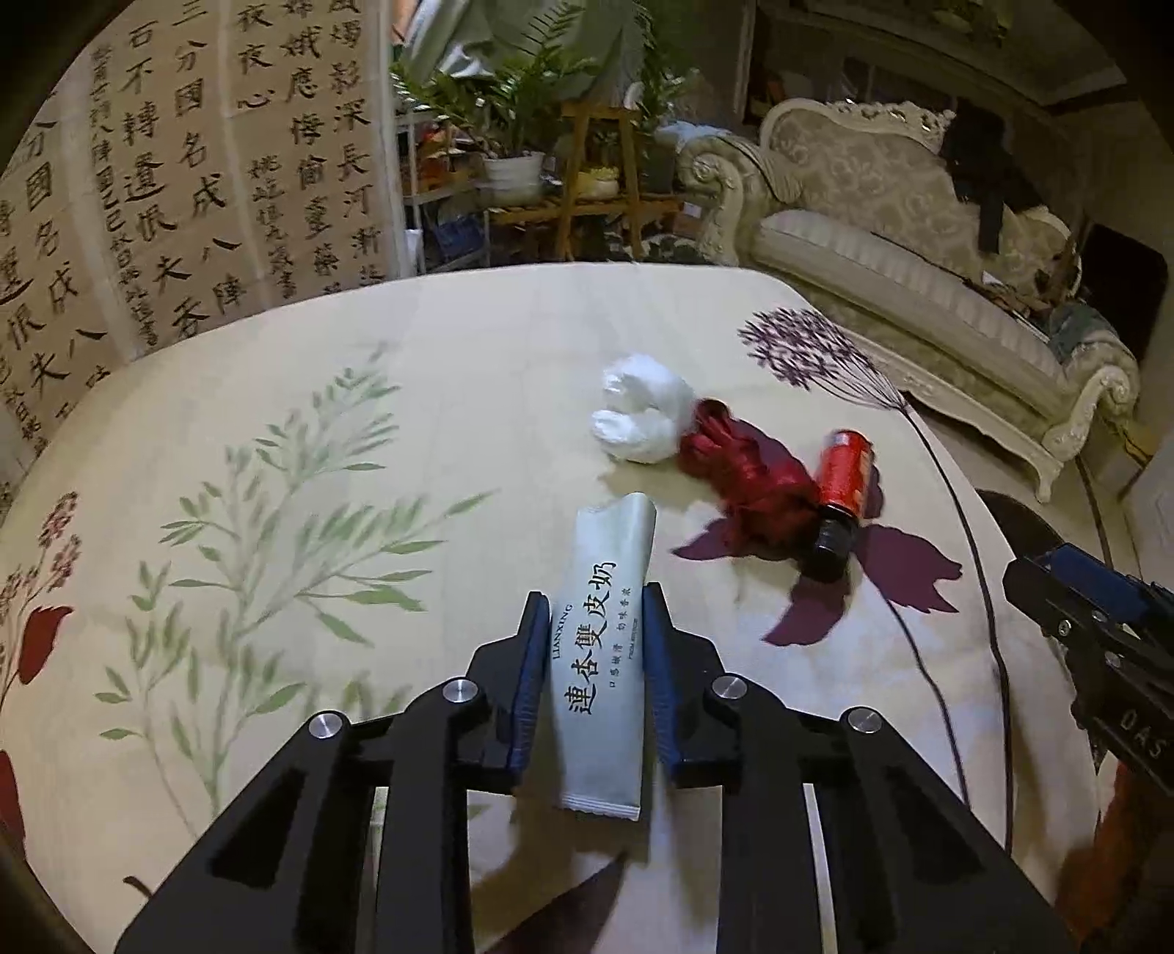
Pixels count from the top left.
To grasp the white tissue at (650, 402), what opening width is needed?
A) 1.7 cm
B) 3.6 cm
B

Is it the white tissue at (650, 402) or the white packet at (596, 654) that's farther from the camera?
A) the white packet
B) the white tissue
B

Distance, the white tissue at (650, 402) to the white packet at (596, 654)?
A) 10.0 cm
B) 15.5 cm
A

